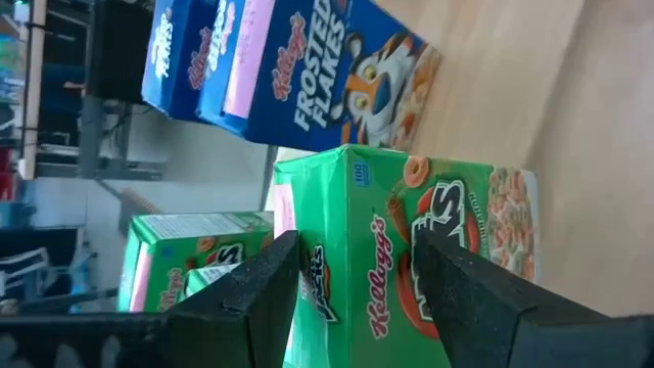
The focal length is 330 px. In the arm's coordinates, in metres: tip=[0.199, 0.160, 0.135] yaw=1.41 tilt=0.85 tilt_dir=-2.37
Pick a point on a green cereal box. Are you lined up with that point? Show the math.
Green cereal box: at (360, 193)
Going straight down, the gripper lands at: (360, 244)
Gap right in the image ≈ 0.012 m
Gap up in the image ≈ 0.015 m
Image right, in the arm's axes = (cos(yaw), sin(yaw)) = (cos(1.41), sin(1.41)) = (0.160, 0.987)
Image up, in the arm's axes = (-sin(yaw), cos(yaw)) = (-0.987, 0.160)
Move = gap right × image right + gap up × image up = 0.012 × (0.160, 0.987) + 0.015 × (-0.987, 0.160) = (-0.013, 0.014) m
Target = tip + move = (0.199, 0.160) + (-0.013, 0.014) = (0.186, 0.174) m
Length of the move = √((-0.013)² + 0.014²) = 0.019 m
Lined up (within 0.02 m)? 0.019 < 0.02, so yes
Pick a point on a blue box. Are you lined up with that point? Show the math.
Blue box: at (185, 16)
Going straight down, the gripper lands at: (360, 244)
Gap right in the image ≈ -0.091 m
Gap up in the image ≈ 0.111 m
Image right, in the arm's axes = (cos(yaw), sin(yaw)) = (cos(1.41), sin(1.41)) = (0.160, 0.987)
Image up, in the arm's axes = (-sin(yaw), cos(yaw)) = (-0.987, 0.160)
Move = gap right × image right + gap up × image up = -0.091 × (0.160, 0.987) + 0.111 × (-0.987, 0.160) = (-0.124, -0.072) m
Target = tip + move = (0.199, 0.160) + (-0.124, -0.072) = (0.075, 0.088) m
Length of the move = √((-0.124)² + (-0.072)²) = 0.143 m
Lined up (within 0.02 m)? 0.143 ≥ 0.02, so no
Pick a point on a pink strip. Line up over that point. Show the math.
Pink strip: at (258, 31)
Going straight down, the gripper lands at: (360, 244)
Gap right in the image ≈ -0.026 m
Gap up in the image ≈ 0.076 m
Image right, in the arm's axes = (cos(yaw), sin(yaw)) = (cos(1.41), sin(1.41)) = (0.160, 0.987)
Image up, in the arm's axes = (-sin(yaw), cos(yaw)) = (-0.987, 0.160)
Move = gap right × image right + gap up × image up = -0.026 × (0.160, 0.987) + 0.076 × (-0.987, 0.160) = (-0.079, -0.014) m
Target = tip + move = (0.199, 0.160) + (-0.079, -0.014) = (0.120, 0.146) m
Length of the move = √((-0.079)² + (-0.014)²) = 0.080 m
Lined up before moving (within 0.02 m)? 0.080 ≥ 0.02, so no
